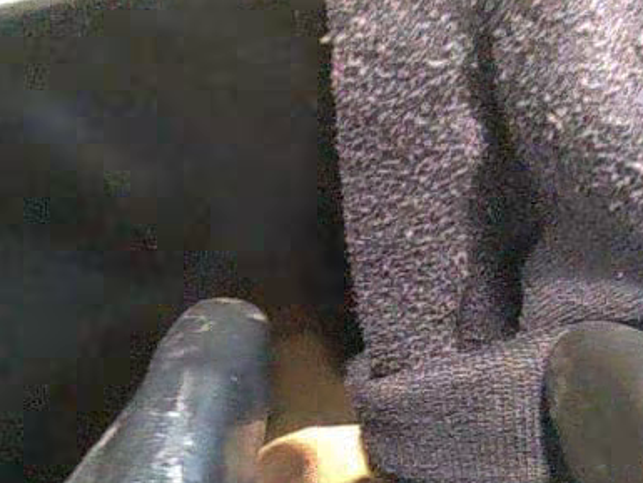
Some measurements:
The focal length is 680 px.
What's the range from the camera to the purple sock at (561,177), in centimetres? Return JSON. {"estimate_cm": 9}
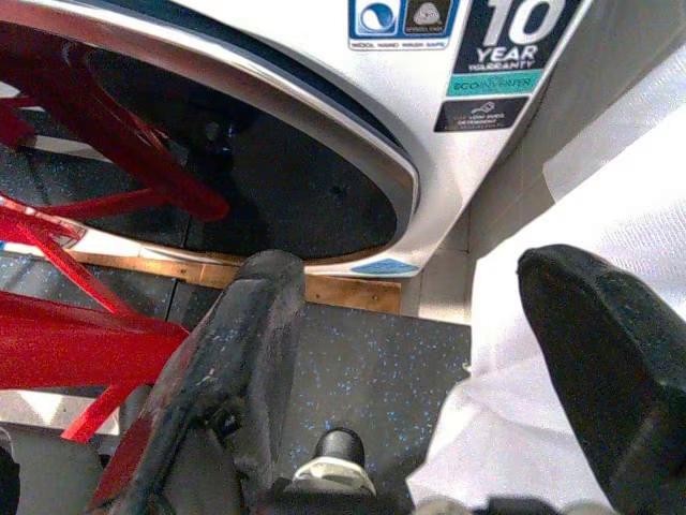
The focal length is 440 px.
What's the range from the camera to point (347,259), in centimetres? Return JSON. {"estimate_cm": 54}
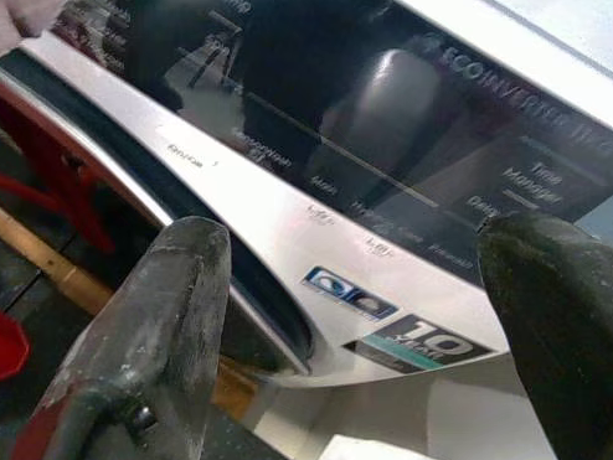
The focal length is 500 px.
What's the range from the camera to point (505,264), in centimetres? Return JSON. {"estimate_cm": 9}
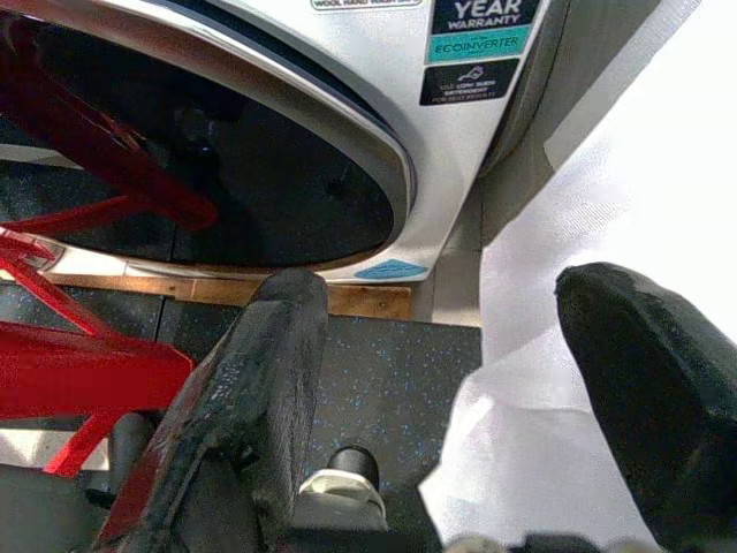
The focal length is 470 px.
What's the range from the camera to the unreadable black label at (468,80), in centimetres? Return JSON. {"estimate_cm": 23}
